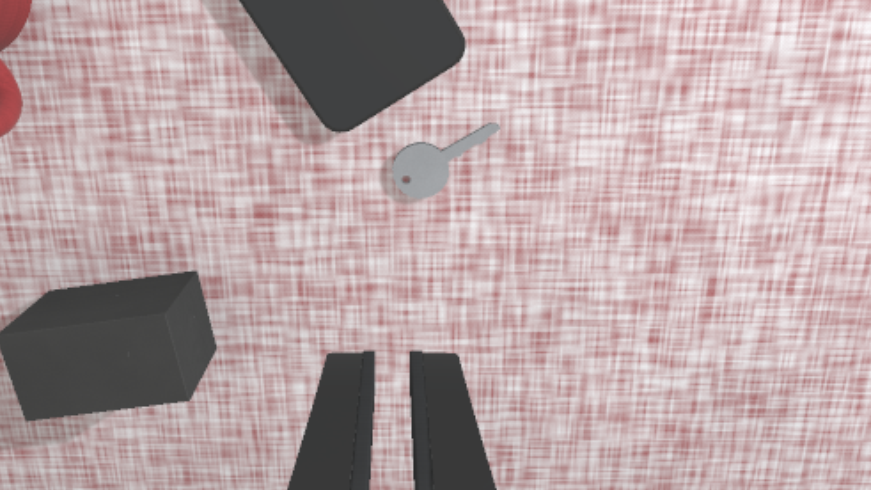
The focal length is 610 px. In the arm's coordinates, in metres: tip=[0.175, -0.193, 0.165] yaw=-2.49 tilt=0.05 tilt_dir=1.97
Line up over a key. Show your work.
Key: pixel (433, 162)
Where the gripper would land: (397, 161)
Gap right in the image ≈ 0.016 m
Gap up in the image ≈ 0.000 m
Image right, in the arm's axes = (cos(yaw), sin(yaw)) = (cos(-2.49), sin(-2.49)) = (-0.795, -0.606)
Image up, in the arm's axes = (-sin(yaw), cos(yaw)) = (0.606, -0.795)
Move = gap right × image right + gap up × image up = 0.016 × (-0.795, -0.606) + 0.000 × (0.606, -0.795) = (-0.013, -0.010) m
Goal = tip + move = (0.175, -0.193) + (-0.013, -0.010) = (0.162, -0.203) m
Distance to move = √((-0.013)² + (-0.010)²) = 0.016 m
Lined up before moving (within 0.02 m)? 0.016 < 0.02, so yes
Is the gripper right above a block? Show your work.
Block: pixel (109, 347)
Where the gripper would land: (397, 161)
Gap right in the image ≈ -0.118 m
Gap up in the image ≈ -0.069 m
Image right, in the arm's axes = (cos(yaw), sin(yaw)) = (cos(-2.49), sin(-2.49)) = (-0.795, -0.606)
Image up, in the arm's axes = (-sin(yaw), cos(yaw)) = (0.606, -0.795)
Move = gap right × image right + gap up × image up = -0.118 × (-0.795, -0.606) + (-0.069) × (0.606, -0.795) = (0.052, 0.126) m
Goal = tip + move = (0.175, -0.193) + (0.052, 0.126) = (0.227, -0.067) m
Distance to move = √(0.052² + 0.126²) = 0.136 m
Lined up (within 0.02 m)? 0.136 ≥ 0.02, so no
